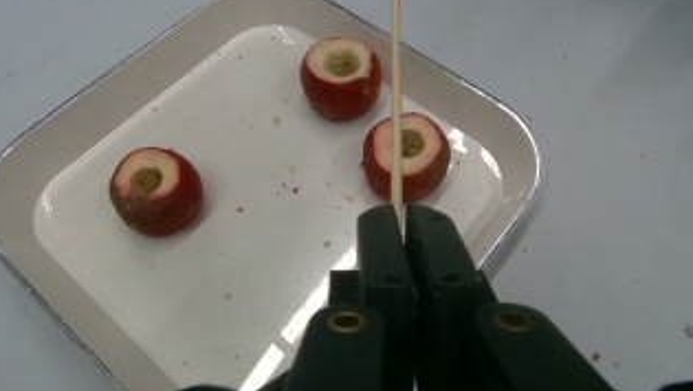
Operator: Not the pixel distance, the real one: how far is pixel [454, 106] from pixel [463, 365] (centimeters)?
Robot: 12.9 cm
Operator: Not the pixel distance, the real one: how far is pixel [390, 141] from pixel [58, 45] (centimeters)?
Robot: 16.0 cm
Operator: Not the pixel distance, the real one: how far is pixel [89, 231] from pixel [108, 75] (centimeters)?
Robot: 5.9 cm
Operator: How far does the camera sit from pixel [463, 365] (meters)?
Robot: 0.073 m
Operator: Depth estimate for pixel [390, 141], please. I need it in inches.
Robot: 6.4 in
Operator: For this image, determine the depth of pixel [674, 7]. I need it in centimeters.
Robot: 22.4 cm
